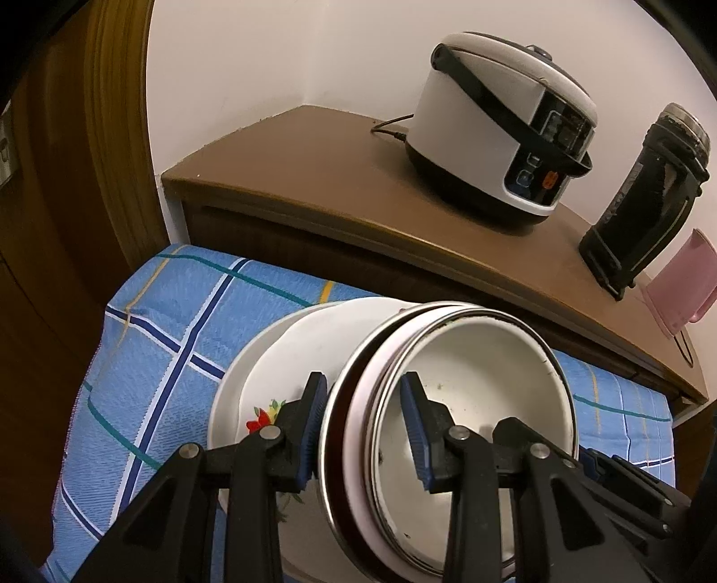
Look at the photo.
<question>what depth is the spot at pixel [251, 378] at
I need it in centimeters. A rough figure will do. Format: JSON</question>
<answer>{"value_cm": 13}</answer>
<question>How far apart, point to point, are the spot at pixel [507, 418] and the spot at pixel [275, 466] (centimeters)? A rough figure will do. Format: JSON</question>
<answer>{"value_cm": 11}</answer>
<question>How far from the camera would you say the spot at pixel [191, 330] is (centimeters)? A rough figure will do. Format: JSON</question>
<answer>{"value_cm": 17}</answer>
